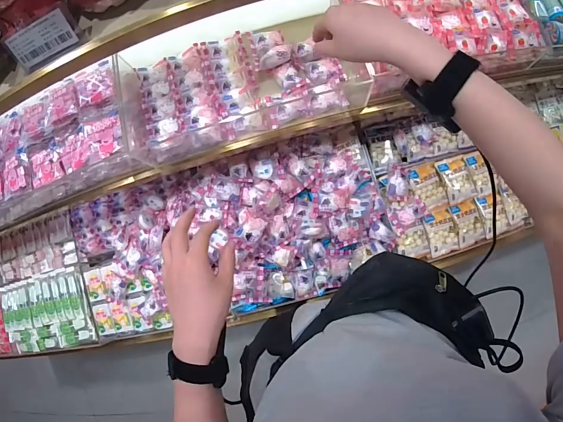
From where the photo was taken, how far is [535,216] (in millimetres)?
250

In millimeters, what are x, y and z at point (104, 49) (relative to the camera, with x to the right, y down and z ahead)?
(-204, -188, 359)

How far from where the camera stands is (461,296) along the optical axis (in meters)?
0.403

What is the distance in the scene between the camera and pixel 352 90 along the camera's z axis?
52.9cm

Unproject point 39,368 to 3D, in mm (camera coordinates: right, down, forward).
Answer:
(-1201, 784, 1406)

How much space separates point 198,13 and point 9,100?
27.4 cm

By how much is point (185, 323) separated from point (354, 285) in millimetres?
208

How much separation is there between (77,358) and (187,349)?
142.4cm

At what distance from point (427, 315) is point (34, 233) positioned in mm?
844

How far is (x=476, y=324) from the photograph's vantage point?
0.378 metres

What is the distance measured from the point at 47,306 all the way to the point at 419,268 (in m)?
0.777

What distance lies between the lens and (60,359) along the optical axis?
137.8cm

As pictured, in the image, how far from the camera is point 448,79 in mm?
255

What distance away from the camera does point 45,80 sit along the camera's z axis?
36.5cm

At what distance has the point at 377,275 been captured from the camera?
0.423 metres

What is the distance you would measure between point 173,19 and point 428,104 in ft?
0.932

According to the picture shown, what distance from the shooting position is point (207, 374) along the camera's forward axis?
0.324 meters

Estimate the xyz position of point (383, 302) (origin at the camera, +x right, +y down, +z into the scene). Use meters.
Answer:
(0.112, 0.100, 0.383)
